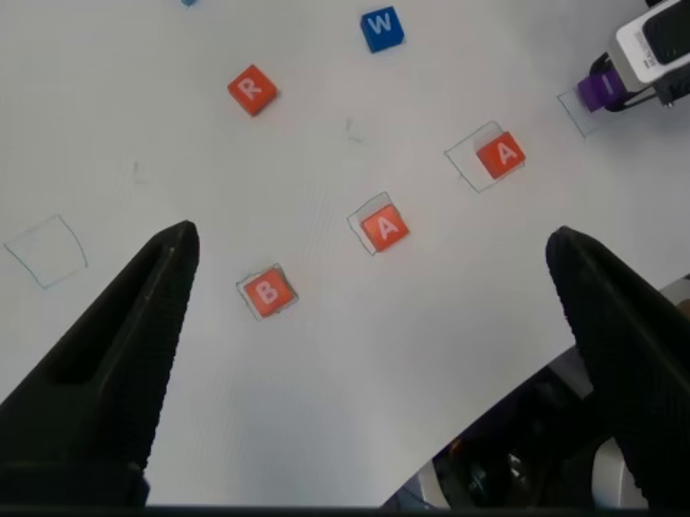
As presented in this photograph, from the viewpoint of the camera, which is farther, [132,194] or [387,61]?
[387,61]

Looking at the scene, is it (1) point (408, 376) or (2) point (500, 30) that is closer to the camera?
(1) point (408, 376)

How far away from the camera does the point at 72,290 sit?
0.374m

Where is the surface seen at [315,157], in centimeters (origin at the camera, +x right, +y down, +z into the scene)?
(-2.6, -8.8, 40.4)

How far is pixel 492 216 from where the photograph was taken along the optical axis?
0.418 metres

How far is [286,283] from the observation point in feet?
1.283

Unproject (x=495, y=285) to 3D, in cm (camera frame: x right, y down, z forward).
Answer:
(13.2, 2.3, 41.3)

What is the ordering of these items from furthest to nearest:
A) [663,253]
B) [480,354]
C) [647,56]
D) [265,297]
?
[663,253], [480,354], [265,297], [647,56]

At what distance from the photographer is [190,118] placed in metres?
0.395

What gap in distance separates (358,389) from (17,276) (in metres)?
0.296

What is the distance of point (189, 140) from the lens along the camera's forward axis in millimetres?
394

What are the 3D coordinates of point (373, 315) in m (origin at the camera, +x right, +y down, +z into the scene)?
(0.024, 0.049, 0.399)

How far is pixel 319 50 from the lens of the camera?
0.413 m

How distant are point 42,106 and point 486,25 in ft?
1.316

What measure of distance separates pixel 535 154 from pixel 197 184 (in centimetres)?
30.3

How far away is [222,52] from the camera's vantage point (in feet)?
1.322

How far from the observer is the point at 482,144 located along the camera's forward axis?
0.422 metres

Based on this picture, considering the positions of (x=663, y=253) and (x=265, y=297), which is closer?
(x=265, y=297)

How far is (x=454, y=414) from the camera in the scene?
399mm

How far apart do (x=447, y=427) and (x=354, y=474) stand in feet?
0.289

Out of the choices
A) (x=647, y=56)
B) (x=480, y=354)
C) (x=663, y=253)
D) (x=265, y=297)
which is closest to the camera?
(x=647, y=56)

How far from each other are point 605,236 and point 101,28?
1.592 ft

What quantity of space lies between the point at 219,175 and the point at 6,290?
0.196 meters
